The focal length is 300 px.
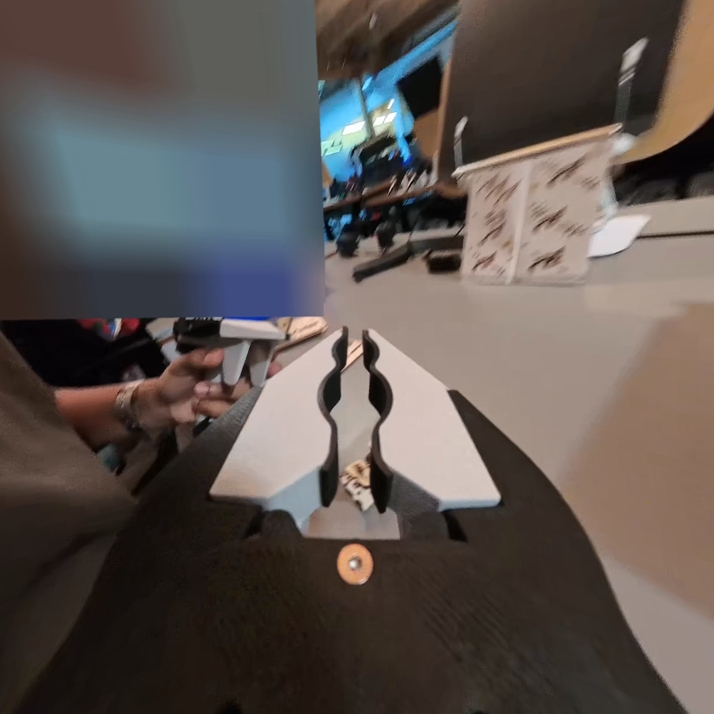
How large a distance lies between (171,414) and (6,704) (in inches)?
8.34

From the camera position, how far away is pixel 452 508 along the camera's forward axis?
0.205 feet

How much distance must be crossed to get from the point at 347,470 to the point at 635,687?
0.614 feet

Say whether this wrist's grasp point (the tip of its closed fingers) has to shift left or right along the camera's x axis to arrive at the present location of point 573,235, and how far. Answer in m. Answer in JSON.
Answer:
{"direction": "right", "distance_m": 0.276}

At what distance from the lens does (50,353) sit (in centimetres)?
89.0

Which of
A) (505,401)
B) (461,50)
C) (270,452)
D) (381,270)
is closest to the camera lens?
(270,452)

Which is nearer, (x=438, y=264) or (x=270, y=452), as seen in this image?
(x=270, y=452)

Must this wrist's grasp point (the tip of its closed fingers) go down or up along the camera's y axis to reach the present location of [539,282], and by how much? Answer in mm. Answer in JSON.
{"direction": "up", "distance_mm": 90}

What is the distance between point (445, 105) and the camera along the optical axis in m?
0.51

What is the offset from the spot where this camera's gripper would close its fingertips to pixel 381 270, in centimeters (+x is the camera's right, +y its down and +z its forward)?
(5.7, -19.0, 55.1)

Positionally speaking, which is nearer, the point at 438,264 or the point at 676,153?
the point at 438,264

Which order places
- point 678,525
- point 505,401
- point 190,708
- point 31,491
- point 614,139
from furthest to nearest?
point 614,139 → point 505,401 → point 31,491 → point 678,525 → point 190,708

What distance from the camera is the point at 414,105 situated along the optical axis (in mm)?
1758

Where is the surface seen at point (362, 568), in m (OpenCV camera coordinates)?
(0.001, 0.037, 0.052)

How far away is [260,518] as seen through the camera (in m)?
0.06

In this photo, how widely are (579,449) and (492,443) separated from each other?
0.18 m

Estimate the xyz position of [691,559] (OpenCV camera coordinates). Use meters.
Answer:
(0.163, 0.098, 0.146)

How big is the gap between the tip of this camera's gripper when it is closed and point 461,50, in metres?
0.60

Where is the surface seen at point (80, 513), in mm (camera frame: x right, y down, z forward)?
(-197, 111, 214)

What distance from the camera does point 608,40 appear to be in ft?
1.13

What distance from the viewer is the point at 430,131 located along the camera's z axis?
5.983 feet

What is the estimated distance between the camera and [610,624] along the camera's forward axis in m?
0.05

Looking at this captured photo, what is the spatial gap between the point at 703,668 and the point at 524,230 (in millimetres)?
442

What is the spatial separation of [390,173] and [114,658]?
3502 millimetres

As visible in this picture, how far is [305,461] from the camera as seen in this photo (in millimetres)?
71

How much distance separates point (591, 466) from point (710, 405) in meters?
0.10

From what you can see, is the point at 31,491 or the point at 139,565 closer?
the point at 139,565
